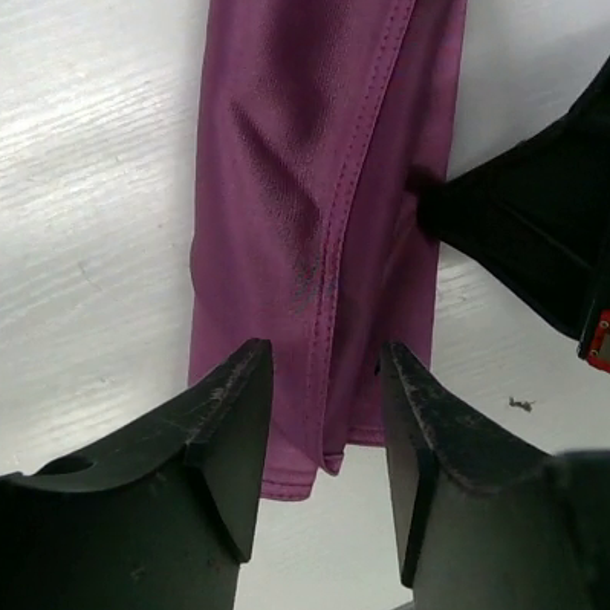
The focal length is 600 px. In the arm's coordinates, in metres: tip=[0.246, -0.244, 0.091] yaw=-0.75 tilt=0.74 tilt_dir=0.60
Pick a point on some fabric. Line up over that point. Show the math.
Fabric: pixel (338, 11)
Where the gripper would land: (299, 308)
Offset right in the image: about 0.016 m
Offset up in the image: about 0.098 m
Image right, in the arm's axes = (cos(yaw), sin(yaw)) = (cos(-0.75), sin(-0.75)) = (0.732, -0.682)
Image up, in the arm's axes = (-sin(yaw), cos(yaw)) = (0.682, 0.732)
Move = offset right * image right + offset up * image up = 0.016 * (0.732, -0.682) + 0.098 * (0.682, 0.732) = (0.079, 0.061) m
New position = tip + move = (0.246, -0.244) + (0.079, 0.061) = (0.325, -0.183) m
Distance to move = sqrt(0.079^2 + 0.061^2) = 0.100 m
Lined up before moving (within 0.02 m)? 0.100 >= 0.02, so no
